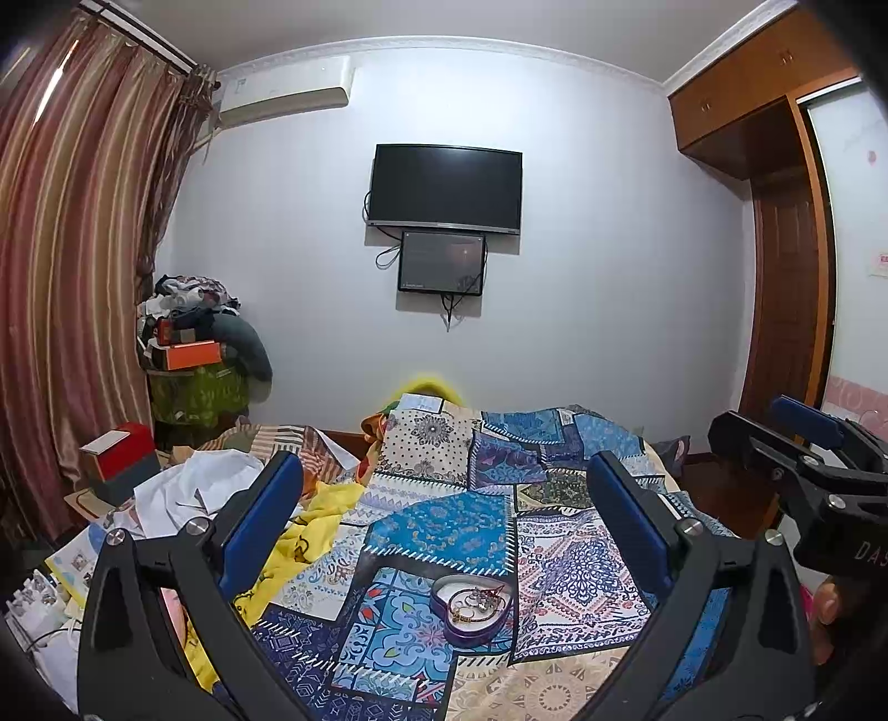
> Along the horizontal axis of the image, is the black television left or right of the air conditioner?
right
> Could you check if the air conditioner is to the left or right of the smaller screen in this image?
left
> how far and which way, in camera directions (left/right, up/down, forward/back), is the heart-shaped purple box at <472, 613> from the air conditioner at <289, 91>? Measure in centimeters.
right: 87.8; down: 174.1; back: 97.6
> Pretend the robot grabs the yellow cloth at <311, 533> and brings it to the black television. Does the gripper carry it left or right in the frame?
right
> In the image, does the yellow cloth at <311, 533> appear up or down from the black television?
down
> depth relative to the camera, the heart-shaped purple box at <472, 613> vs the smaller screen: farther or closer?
closer
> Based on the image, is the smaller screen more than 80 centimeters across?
no
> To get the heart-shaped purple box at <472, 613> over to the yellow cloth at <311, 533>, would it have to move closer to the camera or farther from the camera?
farther
